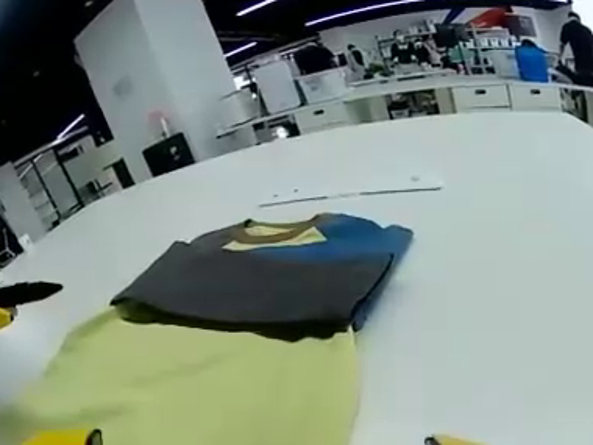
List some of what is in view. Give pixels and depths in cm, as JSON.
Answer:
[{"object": "garment", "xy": [270, 274], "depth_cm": 31.1}, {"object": "strip", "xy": [350, 191], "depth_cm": 48.4}]

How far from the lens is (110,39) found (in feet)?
8.164

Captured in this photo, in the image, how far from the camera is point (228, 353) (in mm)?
233

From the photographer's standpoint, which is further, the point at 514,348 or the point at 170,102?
the point at 170,102

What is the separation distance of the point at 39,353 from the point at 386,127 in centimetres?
92.4

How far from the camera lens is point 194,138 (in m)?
2.734

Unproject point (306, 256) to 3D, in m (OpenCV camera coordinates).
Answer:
(0.010, 0.034, 0.330)

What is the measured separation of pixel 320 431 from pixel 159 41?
3168 mm

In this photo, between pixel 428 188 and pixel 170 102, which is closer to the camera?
pixel 428 188

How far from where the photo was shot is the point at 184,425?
17.5cm

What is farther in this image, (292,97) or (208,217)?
(292,97)

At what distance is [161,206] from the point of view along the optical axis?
80.1cm

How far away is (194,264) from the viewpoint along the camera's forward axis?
37.3cm

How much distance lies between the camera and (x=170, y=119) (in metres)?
2.688

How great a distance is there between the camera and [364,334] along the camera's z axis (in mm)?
220

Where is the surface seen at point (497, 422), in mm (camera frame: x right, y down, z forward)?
(112, 98, 127)

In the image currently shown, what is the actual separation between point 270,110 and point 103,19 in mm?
2014

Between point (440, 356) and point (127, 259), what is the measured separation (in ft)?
1.672
